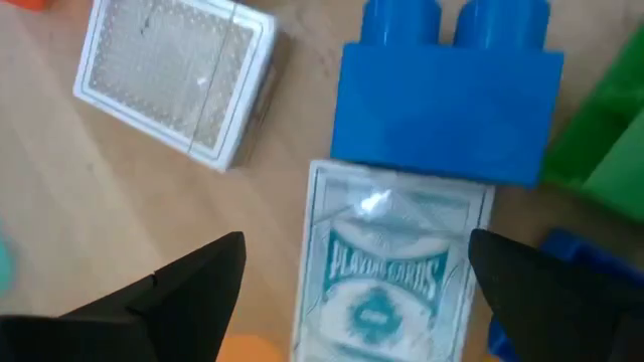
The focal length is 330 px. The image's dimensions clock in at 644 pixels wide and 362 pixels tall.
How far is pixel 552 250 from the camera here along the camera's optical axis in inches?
4.55

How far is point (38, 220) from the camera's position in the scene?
202 millimetres

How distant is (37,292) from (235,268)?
0.198 m

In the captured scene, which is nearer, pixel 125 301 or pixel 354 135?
pixel 125 301

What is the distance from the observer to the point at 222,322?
90 millimetres

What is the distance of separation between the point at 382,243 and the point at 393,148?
0.037 m

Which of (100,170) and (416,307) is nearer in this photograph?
(416,307)

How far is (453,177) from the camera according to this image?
0.111 metres

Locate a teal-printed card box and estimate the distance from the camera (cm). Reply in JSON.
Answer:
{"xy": [387, 272], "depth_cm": 12.1}

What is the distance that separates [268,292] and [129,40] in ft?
0.441

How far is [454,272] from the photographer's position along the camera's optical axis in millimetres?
116

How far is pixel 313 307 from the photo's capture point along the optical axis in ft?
0.432

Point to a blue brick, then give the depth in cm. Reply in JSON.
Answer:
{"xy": [449, 101], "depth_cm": 10.1}

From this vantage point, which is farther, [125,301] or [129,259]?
[129,259]

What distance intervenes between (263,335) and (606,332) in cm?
14.4

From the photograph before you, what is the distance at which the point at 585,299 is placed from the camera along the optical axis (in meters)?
0.064

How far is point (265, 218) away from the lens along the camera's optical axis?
158 millimetres

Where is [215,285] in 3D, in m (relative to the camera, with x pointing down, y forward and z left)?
(0.026, 0.085, 0.028)

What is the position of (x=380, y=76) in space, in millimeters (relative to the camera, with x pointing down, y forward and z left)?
(-34, 104, -18)
